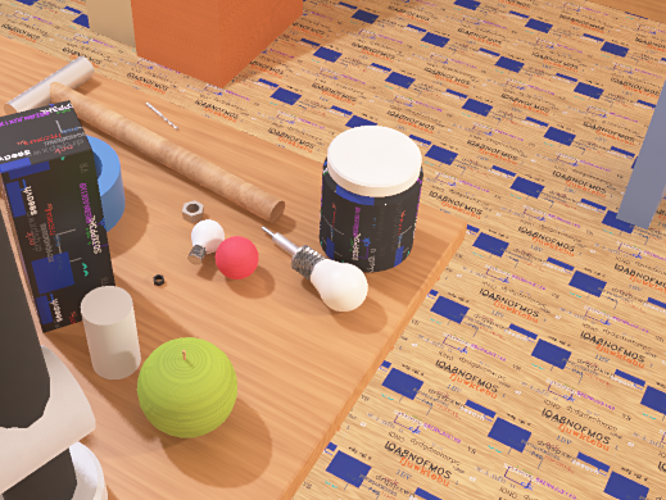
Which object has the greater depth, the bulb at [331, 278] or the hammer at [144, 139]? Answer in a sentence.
Between the bulb at [331, 278] and the hammer at [144, 139], the more distant from the lens is the hammer.

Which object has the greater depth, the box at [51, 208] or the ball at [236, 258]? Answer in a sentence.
Between the box at [51, 208] and the ball at [236, 258], the more distant from the lens is the ball.

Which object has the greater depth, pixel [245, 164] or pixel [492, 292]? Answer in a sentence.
Between pixel [245, 164] and pixel [492, 292], the more distant from the lens is pixel [492, 292].

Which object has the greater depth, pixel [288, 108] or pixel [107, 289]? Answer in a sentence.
Between pixel [288, 108] and pixel [107, 289], the more distant from the lens is pixel [288, 108].

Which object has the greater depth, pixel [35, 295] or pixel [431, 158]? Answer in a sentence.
Between pixel [35, 295] and pixel [431, 158], the more distant from the lens is pixel [431, 158].

